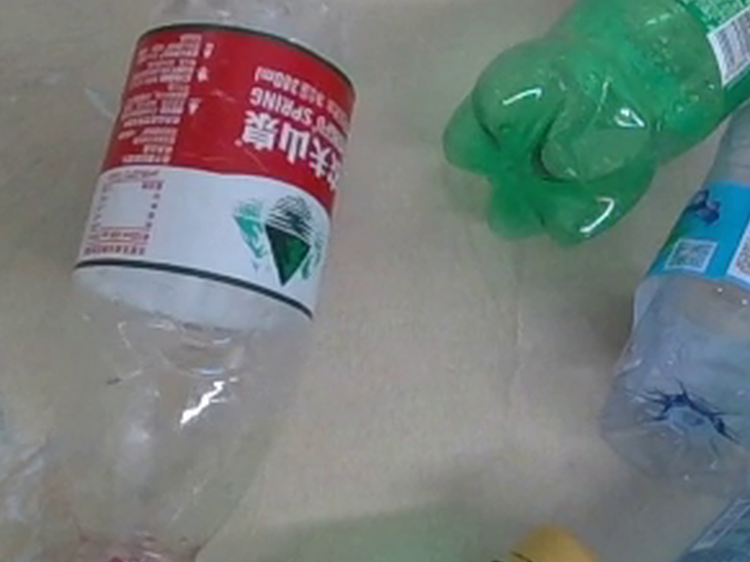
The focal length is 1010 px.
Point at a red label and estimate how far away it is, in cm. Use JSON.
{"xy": [220, 99], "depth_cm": 24.9}
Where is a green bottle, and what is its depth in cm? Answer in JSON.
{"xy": [573, 117], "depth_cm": 28.0}
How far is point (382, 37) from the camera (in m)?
0.35
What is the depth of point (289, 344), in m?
0.26
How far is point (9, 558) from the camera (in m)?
0.26
